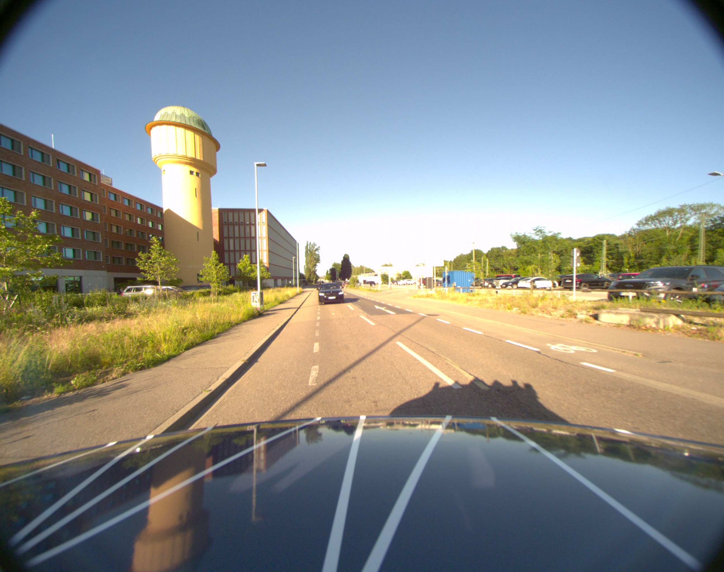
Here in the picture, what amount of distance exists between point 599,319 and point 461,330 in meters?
4.50

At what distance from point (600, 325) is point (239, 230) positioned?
71.3 m

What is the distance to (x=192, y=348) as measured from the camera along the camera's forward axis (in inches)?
263

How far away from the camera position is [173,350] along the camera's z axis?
625 cm

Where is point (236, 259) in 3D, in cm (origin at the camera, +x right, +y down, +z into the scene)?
(-3279, -752, 6563)

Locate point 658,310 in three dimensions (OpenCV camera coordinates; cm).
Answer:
(901, 68, 776)

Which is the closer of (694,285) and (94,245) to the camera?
(694,285)

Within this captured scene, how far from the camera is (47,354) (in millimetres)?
4814

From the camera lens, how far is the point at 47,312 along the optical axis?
390 inches

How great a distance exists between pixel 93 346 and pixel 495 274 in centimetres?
8383

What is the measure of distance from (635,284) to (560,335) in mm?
5959

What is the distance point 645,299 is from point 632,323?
4142 millimetres

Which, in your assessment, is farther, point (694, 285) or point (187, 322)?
point (694, 285)

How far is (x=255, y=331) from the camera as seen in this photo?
9.41m

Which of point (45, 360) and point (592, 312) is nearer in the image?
point (45, 360)

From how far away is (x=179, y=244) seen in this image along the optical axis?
164 ft

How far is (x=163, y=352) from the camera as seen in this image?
6207mm

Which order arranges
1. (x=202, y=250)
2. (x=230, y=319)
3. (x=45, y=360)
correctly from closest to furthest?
(x=45, y=360)
(x=230, y=319)
(x=202, y=250)

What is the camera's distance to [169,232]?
50116 millimetres

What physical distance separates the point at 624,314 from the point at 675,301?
163 inches

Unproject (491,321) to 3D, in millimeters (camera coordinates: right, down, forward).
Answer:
(5222, 1354, 10397)

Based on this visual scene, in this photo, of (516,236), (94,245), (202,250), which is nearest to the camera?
(516,236)

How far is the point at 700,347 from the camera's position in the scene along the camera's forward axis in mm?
5678
